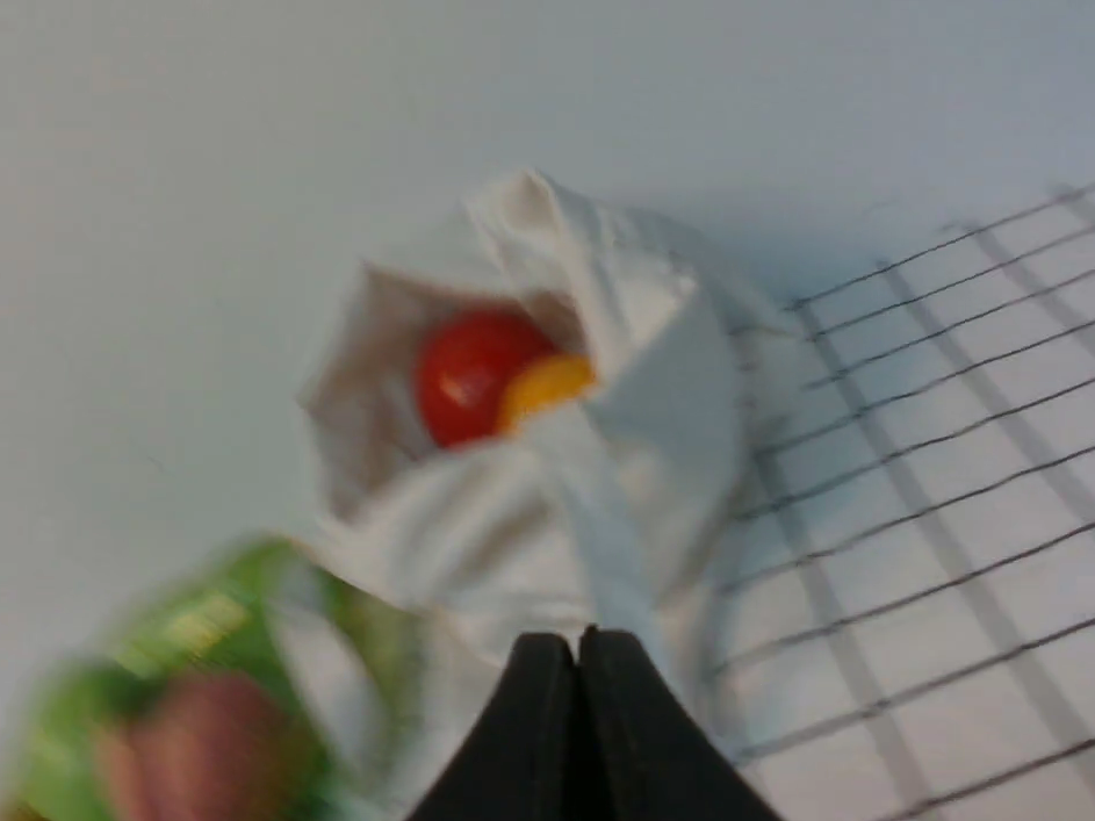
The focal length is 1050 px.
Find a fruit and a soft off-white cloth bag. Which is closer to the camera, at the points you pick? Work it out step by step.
Fruit: pixel (480, 350), depth: about 53.3 cm
Soft off-white cloth bag: pixel (537, 530), depth: about 41.3 cm
Comparison: 41.3 < 53.3
Answer: soft off-white cloth bag
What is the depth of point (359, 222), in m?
0.541
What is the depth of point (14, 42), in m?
0.471
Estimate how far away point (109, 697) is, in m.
0.468
